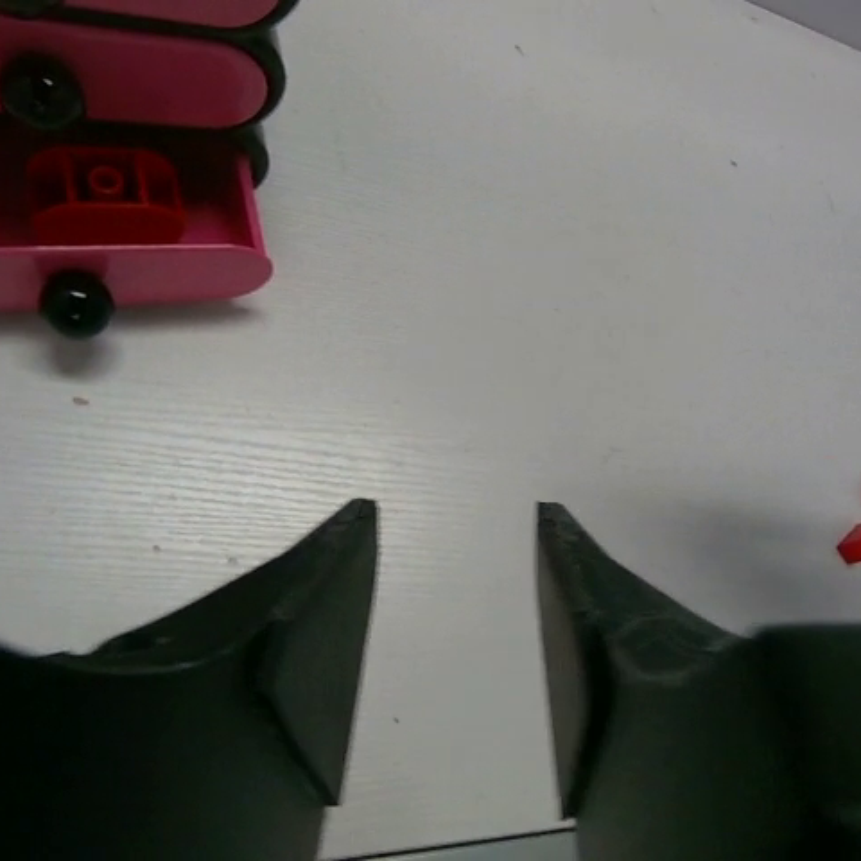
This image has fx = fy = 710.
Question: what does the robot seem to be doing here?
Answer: moving blocks in or out of a drawer

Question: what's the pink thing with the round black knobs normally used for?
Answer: it's normally used for storing small things.

Question: How far does the lowest drawer at (x=99, y=275) sit to either side of the jaws? No need to be exact.
Answer: Close to 17 cm left.

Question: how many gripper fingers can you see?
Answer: there are two gripper fingers.

Question: Could you work out how far sideways the hand must move to line up with the red brick at (x=104, y=194)? No need to be exact.
Answer: It's 17 cm left.

